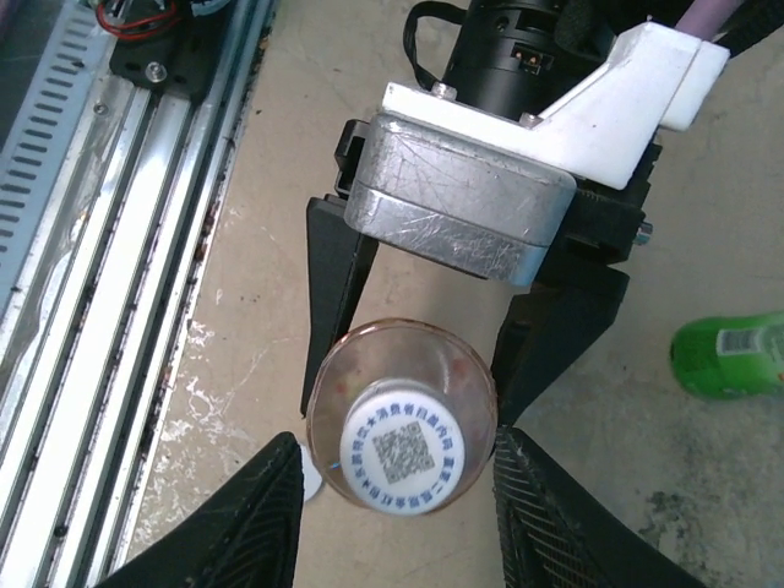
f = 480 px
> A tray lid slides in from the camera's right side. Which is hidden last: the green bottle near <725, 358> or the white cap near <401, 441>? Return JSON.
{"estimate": "the white cap"}
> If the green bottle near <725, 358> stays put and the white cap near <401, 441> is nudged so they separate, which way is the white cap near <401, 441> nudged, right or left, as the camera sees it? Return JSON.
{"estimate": "left"}
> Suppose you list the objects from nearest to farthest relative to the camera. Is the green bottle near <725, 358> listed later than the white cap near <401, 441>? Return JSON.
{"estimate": "yes"}
